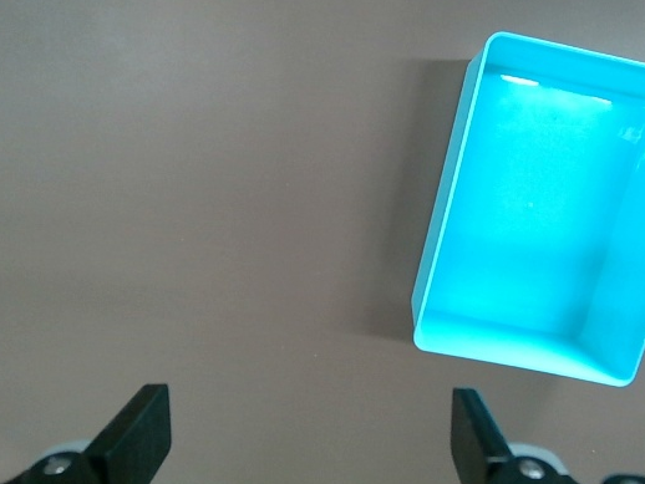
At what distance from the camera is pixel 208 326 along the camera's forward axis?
0.610 metres

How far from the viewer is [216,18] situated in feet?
1.729

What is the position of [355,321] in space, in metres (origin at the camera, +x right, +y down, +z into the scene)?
(0.041, 0.098, 0.601)

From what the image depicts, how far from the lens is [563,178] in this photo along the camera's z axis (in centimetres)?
55.0

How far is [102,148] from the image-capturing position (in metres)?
0.565

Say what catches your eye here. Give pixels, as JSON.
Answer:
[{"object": "bin", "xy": [445, 223]}]

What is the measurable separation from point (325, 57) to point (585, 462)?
61.5 centimetres

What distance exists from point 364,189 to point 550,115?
23.2 cm

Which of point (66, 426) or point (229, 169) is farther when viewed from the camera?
point (66, 426)

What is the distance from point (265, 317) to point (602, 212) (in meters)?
0.427

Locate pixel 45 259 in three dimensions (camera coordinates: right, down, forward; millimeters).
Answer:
(-335, 21, 599)

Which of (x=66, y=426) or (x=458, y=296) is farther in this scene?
(x=66, y=426)

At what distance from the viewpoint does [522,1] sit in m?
0.508

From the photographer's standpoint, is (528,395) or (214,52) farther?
(528,395)

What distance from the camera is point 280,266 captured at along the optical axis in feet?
1.932

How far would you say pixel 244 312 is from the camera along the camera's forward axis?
0.604 m

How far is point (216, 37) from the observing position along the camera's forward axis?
0.532 m

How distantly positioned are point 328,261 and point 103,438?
46.8 centimetres
